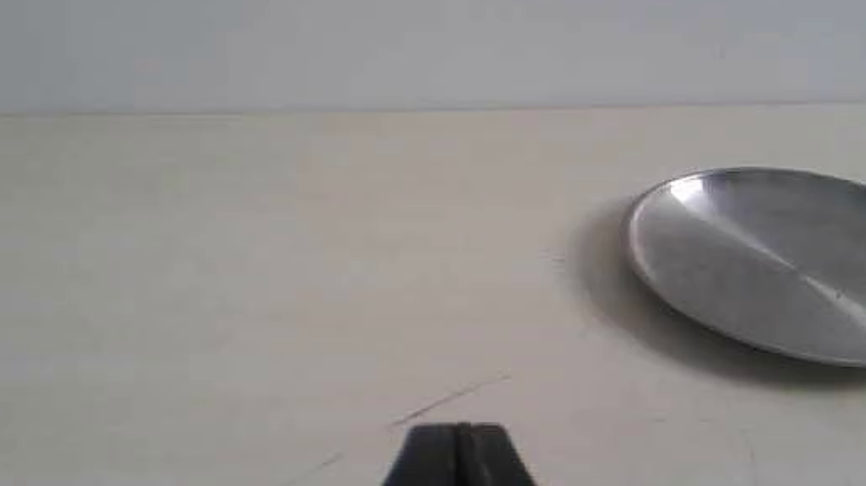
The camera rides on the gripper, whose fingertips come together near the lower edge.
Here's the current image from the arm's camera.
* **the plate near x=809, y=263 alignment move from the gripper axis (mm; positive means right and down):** 204, 97
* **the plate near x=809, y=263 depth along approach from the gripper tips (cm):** 35.1
